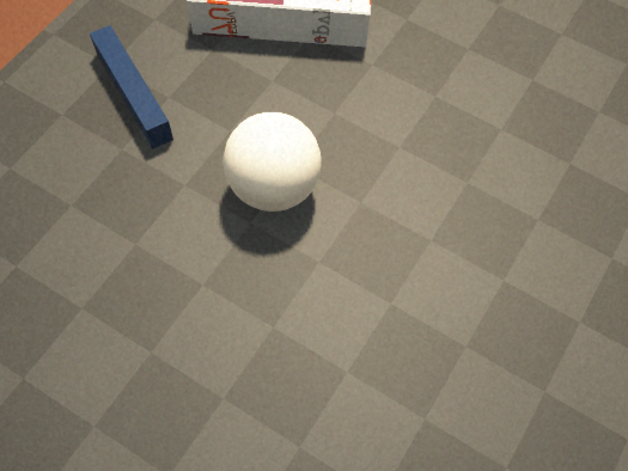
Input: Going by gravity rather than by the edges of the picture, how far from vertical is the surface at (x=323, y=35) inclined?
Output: 0 deg.
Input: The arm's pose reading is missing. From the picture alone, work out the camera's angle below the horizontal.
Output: 62 deg.
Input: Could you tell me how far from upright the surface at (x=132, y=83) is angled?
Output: 90 deg.
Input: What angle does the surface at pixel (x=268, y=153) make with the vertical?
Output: 65 deg.
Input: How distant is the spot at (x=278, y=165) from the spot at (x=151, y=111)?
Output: 73 mm.
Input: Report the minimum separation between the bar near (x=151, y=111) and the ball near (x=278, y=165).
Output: 32 mm.
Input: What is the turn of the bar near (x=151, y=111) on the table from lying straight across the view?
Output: 60 deg.
